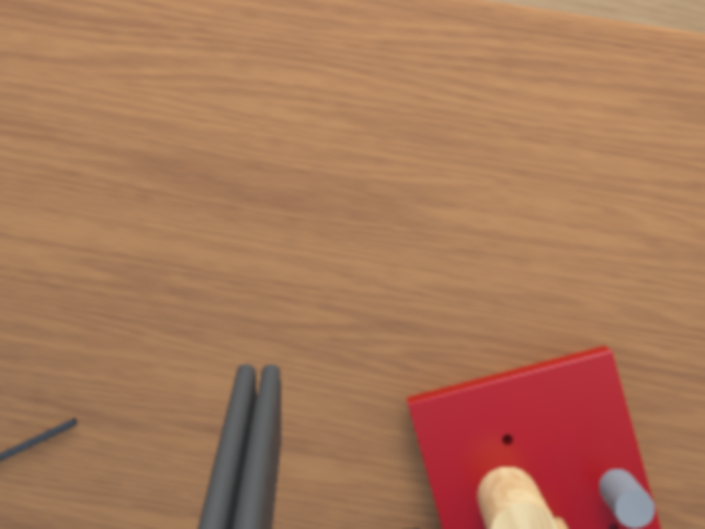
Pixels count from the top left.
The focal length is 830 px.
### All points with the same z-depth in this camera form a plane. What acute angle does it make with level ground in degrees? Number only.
6

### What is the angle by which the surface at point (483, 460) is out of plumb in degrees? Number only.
89

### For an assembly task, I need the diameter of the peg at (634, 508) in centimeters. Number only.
1.6

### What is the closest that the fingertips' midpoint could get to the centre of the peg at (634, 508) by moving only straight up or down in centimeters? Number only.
16.9

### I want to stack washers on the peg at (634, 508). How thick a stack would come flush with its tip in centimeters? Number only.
2.6

